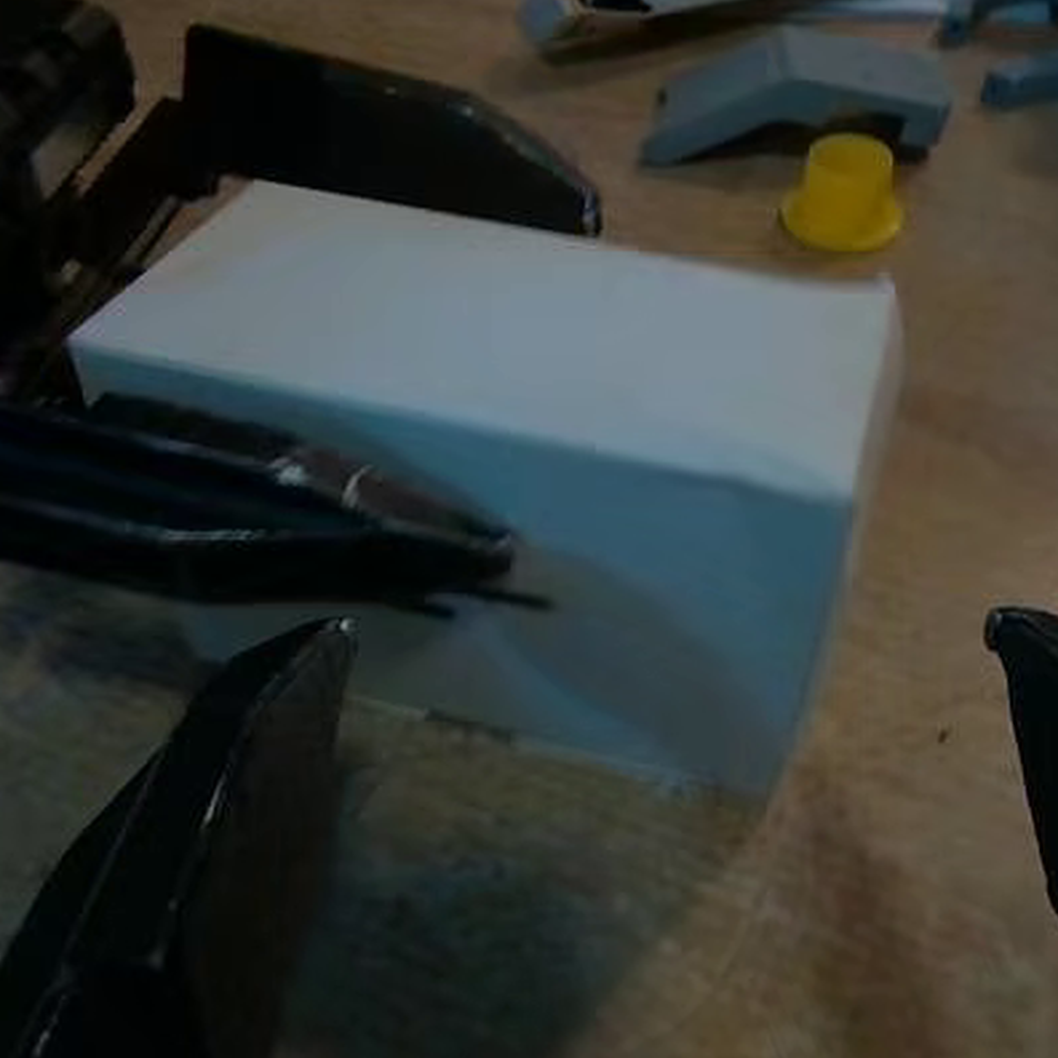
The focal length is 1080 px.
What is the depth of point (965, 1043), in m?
0.132
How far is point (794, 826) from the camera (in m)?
0.153
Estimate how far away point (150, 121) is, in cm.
17.4
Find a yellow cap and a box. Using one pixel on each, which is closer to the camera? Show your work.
Yellow cap: at (842, 191), depth ≈ 25.1 cm
Box: at (543, 402), depth ≈ 12.2 cm
Depths: 12.2 < 25.1
Answer: box
